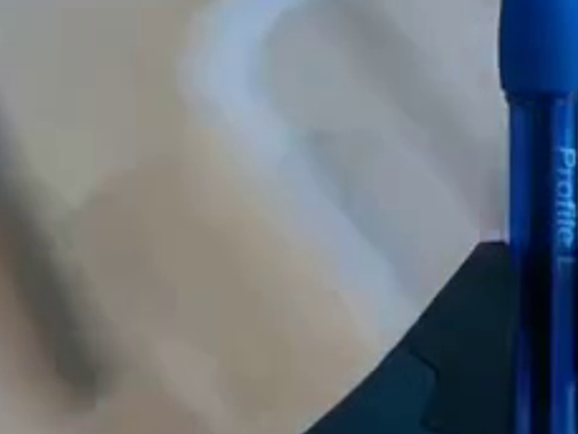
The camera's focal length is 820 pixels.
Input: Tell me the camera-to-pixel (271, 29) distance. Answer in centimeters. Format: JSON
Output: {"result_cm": 24.2}
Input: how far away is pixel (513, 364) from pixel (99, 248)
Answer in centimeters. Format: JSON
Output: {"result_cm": 19.1}
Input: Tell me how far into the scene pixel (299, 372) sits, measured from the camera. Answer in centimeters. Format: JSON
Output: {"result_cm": 26.0}
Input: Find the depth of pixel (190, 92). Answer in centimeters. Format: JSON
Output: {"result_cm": 24.3}
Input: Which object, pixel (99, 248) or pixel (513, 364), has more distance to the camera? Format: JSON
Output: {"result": "pixel (99, 248)"}
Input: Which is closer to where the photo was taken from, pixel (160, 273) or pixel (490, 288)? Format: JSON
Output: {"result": "pixel (490, 288)"}
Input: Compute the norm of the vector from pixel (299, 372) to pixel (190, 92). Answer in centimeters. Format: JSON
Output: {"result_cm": 9.0}
